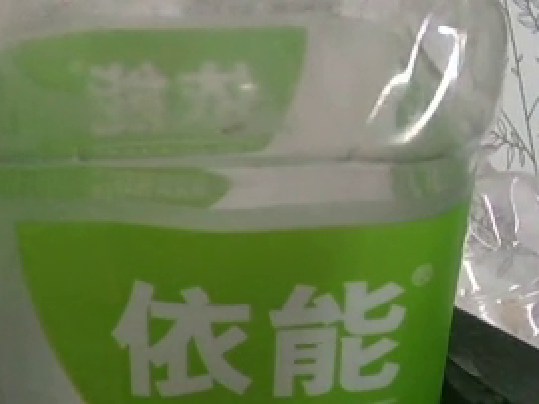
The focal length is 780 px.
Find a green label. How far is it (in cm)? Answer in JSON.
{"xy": [259, 363], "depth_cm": 6.9}
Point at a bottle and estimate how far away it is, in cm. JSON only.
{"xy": [267, 233], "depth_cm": 6.4}
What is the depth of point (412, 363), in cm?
7.3
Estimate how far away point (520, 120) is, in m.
0.31
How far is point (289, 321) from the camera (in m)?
0.07
